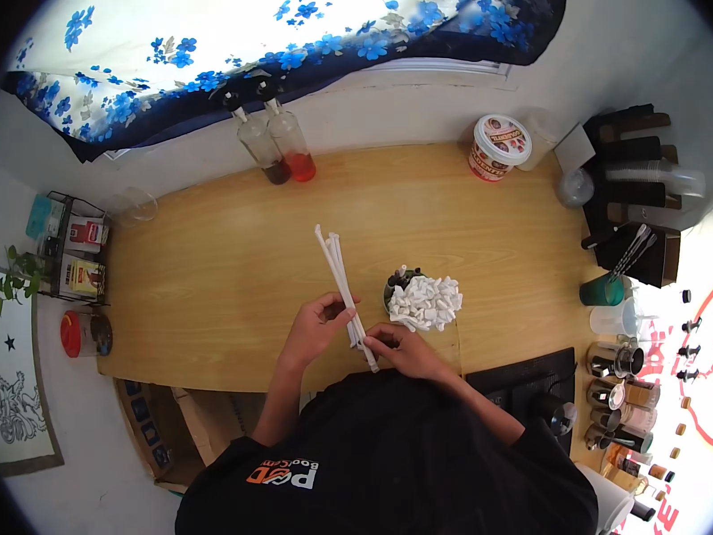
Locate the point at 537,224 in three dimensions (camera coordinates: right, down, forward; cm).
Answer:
(45.0, -11.2, 57.1)

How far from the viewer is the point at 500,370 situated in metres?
0.500

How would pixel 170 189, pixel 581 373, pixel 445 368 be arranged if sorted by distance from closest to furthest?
1. pixel 445 368
2. pixel 581 373
3. pixel 170 189

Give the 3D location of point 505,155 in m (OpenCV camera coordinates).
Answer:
(0.305, -0.236, 0.475)

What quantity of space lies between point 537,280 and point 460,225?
22.5 centimetres

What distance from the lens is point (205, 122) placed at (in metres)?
0.414

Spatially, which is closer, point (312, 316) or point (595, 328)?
point (312, 316)

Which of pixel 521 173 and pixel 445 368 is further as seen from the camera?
pixel 521 173

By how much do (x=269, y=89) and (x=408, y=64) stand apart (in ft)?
0.771

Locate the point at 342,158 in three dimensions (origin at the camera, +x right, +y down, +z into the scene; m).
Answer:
(-0.038, -0.276, 0.655)

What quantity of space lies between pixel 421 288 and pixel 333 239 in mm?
314

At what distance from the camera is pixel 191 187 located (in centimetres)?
66.9

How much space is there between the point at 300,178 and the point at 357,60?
0.344 metres

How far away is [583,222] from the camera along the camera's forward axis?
55.4 centimetres

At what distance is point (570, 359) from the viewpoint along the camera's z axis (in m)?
0.475

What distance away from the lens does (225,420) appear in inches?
27.96

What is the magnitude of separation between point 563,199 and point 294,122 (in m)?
0.685

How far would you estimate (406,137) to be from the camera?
2.066 ft

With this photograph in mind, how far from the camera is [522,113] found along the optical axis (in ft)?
1.541

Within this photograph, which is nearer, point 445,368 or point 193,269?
point 445,368

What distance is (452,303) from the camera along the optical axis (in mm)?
309

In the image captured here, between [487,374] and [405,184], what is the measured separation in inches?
18.52

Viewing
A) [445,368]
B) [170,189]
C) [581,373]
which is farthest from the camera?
[170,189]
